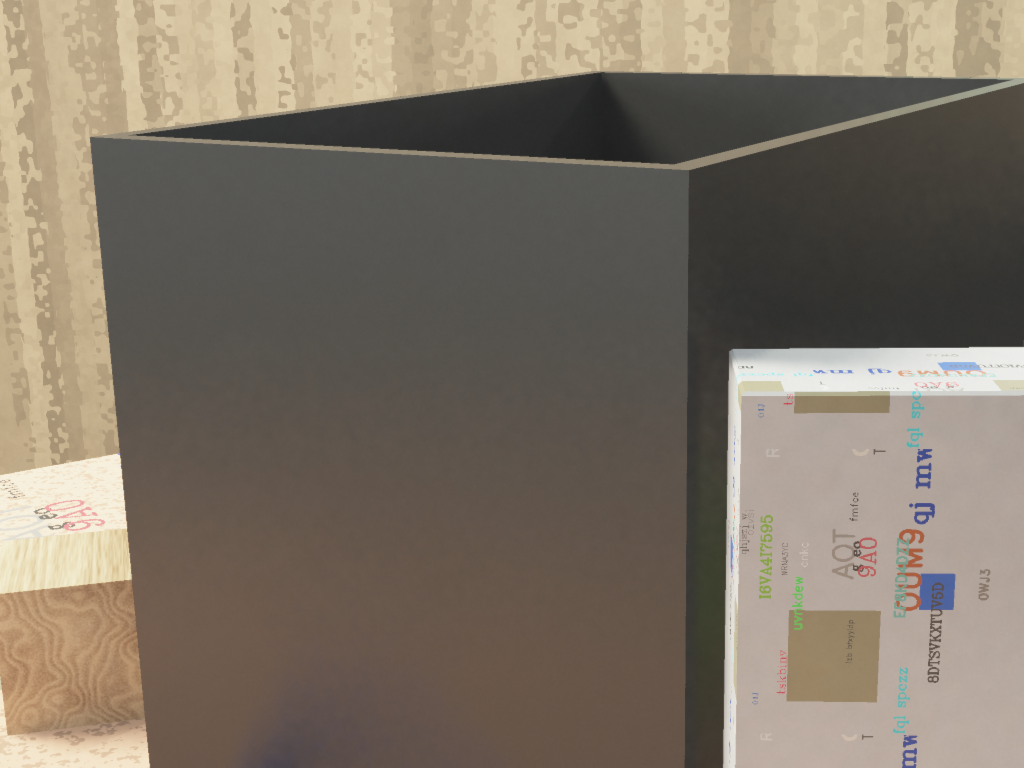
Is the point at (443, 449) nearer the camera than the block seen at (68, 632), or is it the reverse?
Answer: The point at (443, 449)
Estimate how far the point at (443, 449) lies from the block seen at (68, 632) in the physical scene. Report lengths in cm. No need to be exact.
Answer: Around 21 cm
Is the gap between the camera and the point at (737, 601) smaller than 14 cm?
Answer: Nope
